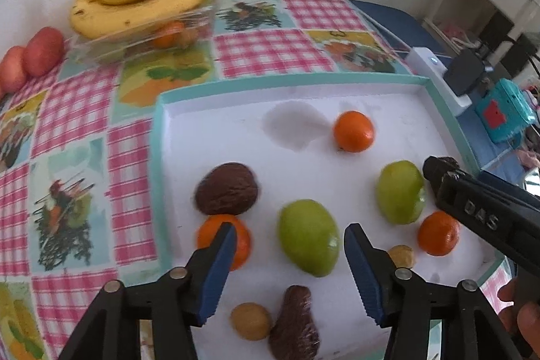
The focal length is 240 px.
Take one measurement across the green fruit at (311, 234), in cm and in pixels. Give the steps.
True size ≈ 3.8 cm
Edge pixels: (288, 258), (331, 215)
Size in the image = sqrt((331 - 288)^2 + (258 - 215)^2) = 61 px
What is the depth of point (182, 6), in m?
0.196
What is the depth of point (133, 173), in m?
0.166
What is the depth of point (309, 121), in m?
0.207
